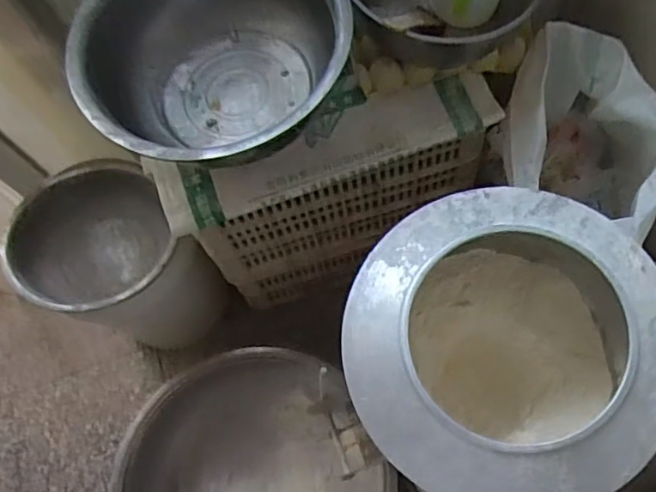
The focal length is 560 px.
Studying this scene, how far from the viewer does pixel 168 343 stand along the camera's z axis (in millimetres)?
1334

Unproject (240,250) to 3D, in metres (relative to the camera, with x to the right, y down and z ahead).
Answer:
(-0.145, 0.015, 1.011)

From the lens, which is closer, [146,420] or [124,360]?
[146,420]

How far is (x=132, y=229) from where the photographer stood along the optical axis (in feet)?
3.79

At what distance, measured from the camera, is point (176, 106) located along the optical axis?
0.84 meters

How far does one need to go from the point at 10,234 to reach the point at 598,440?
1022 millimetres

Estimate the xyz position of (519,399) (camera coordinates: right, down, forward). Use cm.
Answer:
(26.2, 21.0, 72.5)

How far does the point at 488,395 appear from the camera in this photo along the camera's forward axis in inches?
29.13

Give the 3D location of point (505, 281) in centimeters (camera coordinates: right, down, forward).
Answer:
(24.9, 5.1, 76.7)

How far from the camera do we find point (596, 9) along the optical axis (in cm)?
95.9

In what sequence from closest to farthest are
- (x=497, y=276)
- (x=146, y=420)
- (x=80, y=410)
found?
(x=497, y=276) → (x=146, y=420) → (x=80, y=410)

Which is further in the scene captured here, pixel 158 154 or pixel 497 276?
pixel 497 276

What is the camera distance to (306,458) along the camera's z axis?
1.24m

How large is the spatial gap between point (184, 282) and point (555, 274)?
30.93 inches

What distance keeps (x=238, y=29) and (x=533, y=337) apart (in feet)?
1.93

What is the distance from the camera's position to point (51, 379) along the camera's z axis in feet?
4.49

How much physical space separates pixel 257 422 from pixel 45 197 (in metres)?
0.61

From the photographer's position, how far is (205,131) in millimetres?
820

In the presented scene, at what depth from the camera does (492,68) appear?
2.909 feet

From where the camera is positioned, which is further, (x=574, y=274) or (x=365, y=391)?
(x=574, y=274)

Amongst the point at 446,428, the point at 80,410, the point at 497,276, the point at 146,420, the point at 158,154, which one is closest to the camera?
the point at 446,428

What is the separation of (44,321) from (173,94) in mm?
819

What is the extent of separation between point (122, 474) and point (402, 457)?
0.79 metres
